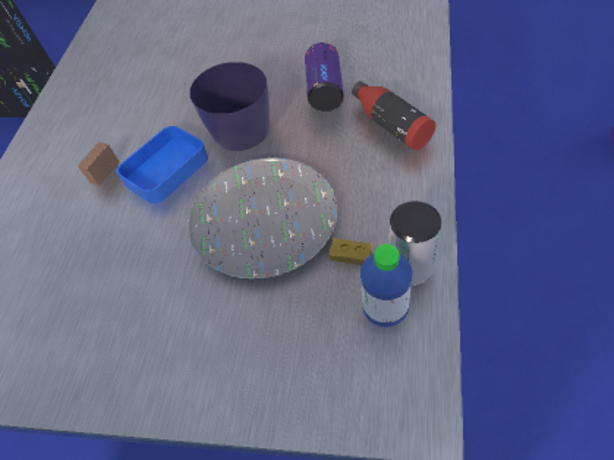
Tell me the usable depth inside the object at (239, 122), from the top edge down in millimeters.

93 mm.

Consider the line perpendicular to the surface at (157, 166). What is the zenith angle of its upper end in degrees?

0 deg.

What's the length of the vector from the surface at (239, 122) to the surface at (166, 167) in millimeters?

163 mm.

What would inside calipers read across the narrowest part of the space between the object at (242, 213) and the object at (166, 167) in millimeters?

52 mm.

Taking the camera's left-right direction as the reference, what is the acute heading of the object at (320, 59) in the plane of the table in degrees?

87 deg.

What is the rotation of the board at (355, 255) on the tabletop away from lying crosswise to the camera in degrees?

15 deg.

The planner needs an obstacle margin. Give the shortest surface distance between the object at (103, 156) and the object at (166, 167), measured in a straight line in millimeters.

34 mm.

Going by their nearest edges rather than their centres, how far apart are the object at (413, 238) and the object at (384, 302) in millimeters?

8 mm.

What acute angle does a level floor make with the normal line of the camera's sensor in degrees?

54 deg.

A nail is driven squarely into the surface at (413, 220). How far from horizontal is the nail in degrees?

90 deg.

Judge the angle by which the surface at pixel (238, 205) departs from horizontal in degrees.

0 deg.

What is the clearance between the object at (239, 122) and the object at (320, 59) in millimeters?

70 mm.

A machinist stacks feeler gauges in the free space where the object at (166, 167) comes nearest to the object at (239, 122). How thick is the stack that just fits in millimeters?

20 mm.

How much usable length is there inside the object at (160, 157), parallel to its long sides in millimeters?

130 mm.

